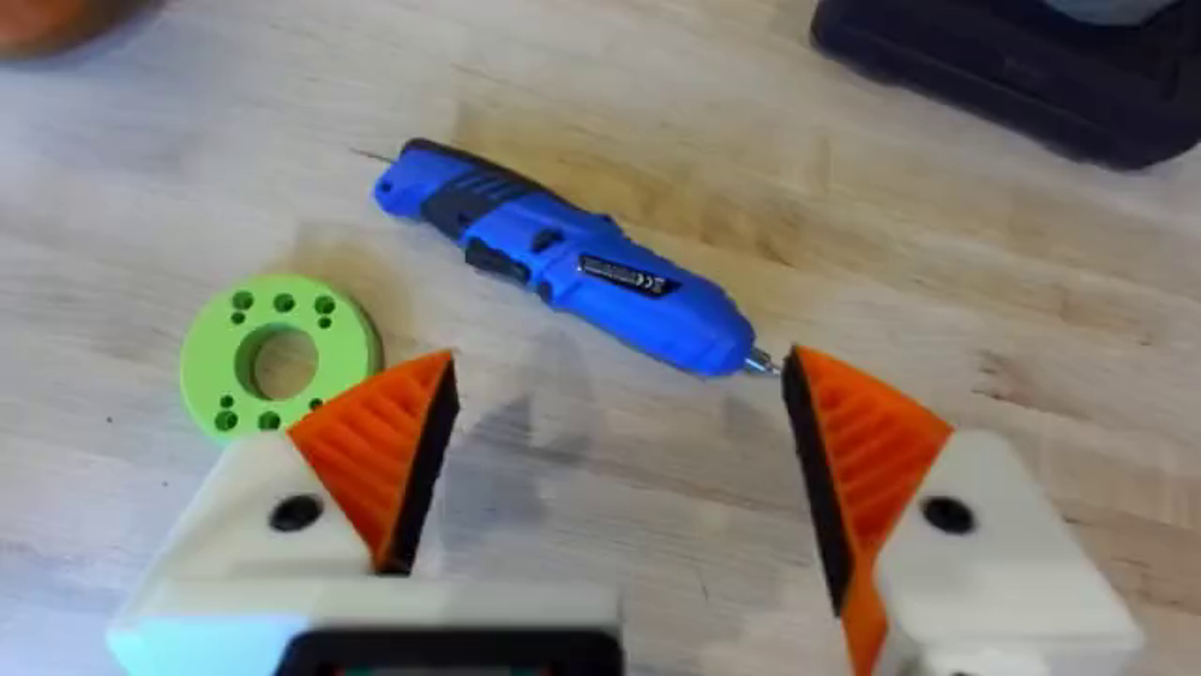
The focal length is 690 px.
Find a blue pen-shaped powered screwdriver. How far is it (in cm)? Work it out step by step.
Position in the image: (556, 246)
Edge pixels: (561, 310), (606, 217)
Apparent size = √((606 - 561)² + (310 - 217)²) = 103 px
True size ≈ 5.3 cm
Distance = focal length × true size / apparent size = 690 × 5.3 / 103 = 35.5 cm
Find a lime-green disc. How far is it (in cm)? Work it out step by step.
Position in the image: (273, 303)
Edge pixels: (185, 401), (350, 301)
Apparent size = √((350 - 185)² + (401 - 301)²) = 193 px
True size ≈ 8.8 cm
Distance = focal length × true size / apparent size = 690 × 8.8 / 193 = 31.5 cm
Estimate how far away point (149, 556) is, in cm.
32.4
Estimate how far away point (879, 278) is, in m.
0.399
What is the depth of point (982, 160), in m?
0.423
